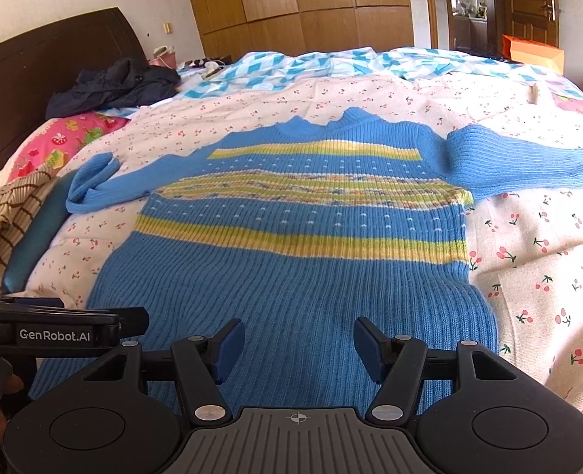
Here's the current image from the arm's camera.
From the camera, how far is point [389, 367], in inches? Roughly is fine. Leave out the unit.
3

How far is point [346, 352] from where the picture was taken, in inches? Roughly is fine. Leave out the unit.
6

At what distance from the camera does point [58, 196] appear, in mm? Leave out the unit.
395

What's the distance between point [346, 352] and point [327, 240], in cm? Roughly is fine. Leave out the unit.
10

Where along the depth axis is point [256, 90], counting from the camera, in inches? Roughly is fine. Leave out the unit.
28

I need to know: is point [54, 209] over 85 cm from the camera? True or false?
False

